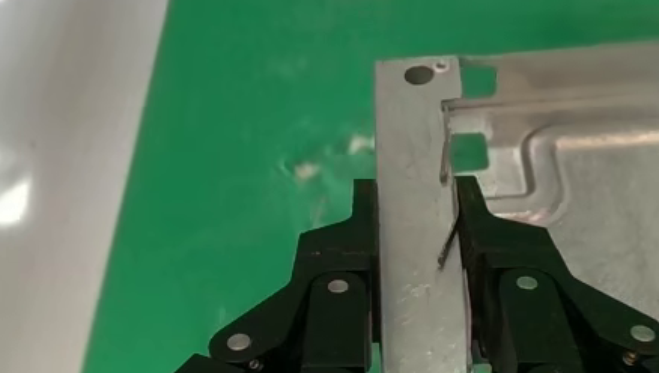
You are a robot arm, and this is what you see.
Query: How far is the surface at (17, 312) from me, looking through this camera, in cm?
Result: 42.1cm
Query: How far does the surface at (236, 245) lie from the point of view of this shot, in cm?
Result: 23.0cm
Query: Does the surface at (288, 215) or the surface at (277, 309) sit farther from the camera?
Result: the surface at (288, 215)
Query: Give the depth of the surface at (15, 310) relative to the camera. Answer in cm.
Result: 42.1cm
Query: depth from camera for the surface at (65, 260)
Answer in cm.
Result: 42.0cm
